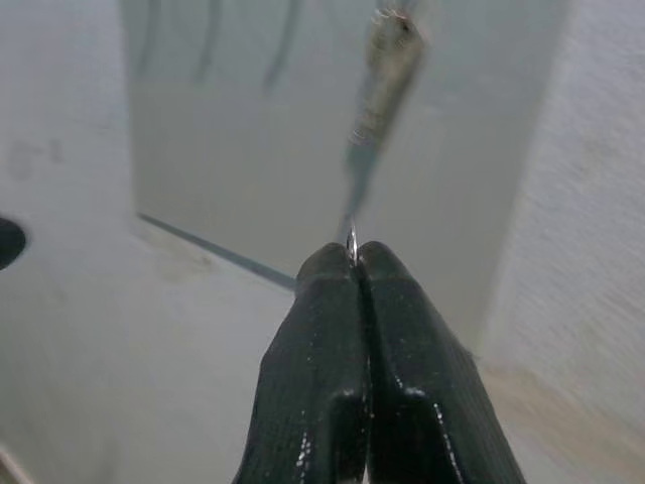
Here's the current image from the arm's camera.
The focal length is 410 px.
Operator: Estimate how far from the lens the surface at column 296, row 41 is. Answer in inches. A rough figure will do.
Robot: Roughly 8in.
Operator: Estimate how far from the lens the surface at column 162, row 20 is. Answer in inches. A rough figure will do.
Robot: Roughly 11in.
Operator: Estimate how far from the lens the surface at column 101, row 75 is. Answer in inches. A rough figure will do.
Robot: Roughly 13in.
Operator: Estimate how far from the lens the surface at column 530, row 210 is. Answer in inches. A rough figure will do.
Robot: Roughly 7in.
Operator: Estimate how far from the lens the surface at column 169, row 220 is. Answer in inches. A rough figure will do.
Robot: Roughly 13in.
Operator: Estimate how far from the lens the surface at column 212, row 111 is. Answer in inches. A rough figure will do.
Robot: Roughly 11in.
